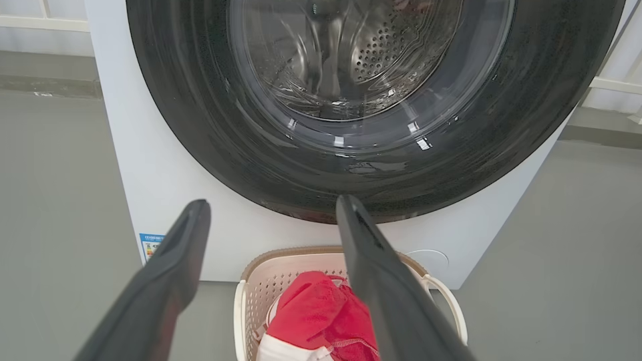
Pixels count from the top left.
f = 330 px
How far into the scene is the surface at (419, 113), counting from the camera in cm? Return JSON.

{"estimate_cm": 42}

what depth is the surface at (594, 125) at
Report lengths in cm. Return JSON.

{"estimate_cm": 119}

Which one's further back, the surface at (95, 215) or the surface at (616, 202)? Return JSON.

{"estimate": "surface at (616, 202)"}

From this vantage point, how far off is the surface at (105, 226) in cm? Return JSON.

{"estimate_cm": 58}

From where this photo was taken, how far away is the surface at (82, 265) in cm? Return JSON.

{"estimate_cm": 51}

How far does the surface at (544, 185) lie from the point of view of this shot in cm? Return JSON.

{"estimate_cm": 101}

